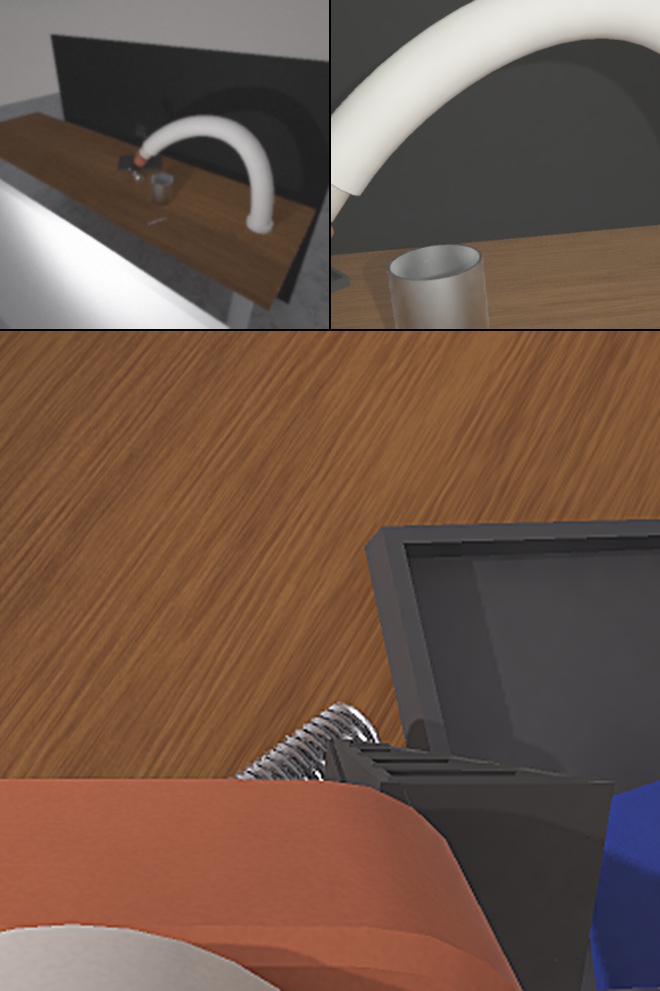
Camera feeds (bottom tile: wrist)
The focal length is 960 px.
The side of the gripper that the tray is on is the right.
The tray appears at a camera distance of 29 cm.
